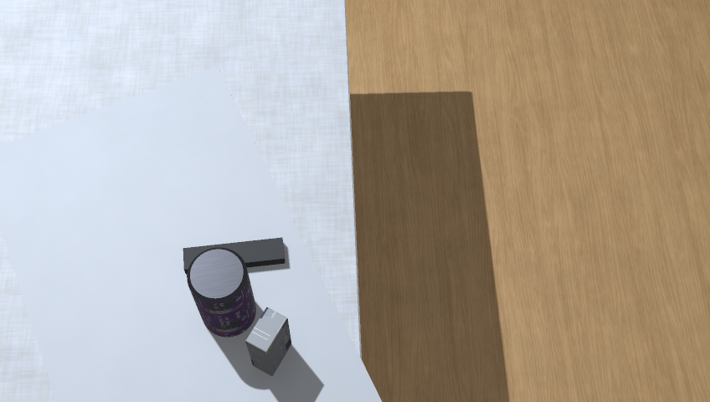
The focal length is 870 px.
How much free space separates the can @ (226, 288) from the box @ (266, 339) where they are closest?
3cm
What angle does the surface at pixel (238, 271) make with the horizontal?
0°
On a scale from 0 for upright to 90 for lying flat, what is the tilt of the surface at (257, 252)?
90°
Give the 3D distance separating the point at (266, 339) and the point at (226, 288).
7cm
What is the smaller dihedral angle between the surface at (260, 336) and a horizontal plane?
0°
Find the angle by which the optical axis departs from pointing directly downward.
27°
